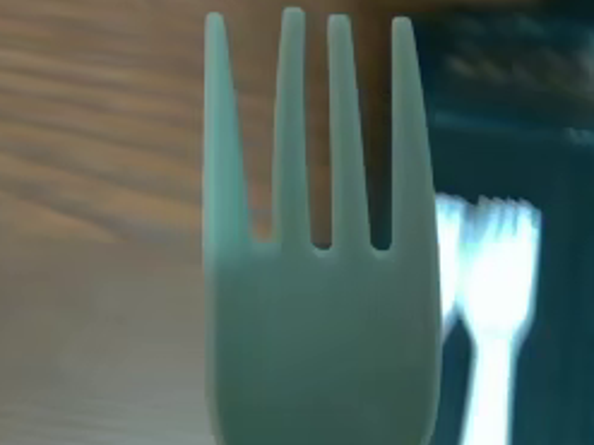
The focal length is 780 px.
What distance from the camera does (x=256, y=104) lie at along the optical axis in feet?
1.049

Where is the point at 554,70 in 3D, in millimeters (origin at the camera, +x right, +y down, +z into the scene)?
(91, -53, 282)

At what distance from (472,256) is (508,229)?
0.018 meters

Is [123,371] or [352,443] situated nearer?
[352,443]

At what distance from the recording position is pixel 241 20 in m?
0.322

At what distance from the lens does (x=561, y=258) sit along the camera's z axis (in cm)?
31.7

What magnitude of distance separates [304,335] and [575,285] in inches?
10.09

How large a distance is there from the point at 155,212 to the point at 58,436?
9.8 cm

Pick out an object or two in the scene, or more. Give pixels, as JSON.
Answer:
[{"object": "fork", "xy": [318, 270]}]

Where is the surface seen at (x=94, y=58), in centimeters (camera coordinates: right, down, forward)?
(-8.1, -6.5, 31.8)

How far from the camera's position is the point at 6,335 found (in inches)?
12.16

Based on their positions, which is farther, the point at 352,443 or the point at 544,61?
the point at 544,61

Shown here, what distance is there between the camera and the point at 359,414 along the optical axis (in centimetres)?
8.7

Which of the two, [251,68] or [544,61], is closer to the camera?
[544,61]

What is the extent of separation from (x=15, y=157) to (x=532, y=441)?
238mm

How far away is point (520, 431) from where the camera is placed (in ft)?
1.022

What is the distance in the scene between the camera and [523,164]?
0.319 meters

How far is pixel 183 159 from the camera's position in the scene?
1.040 feet
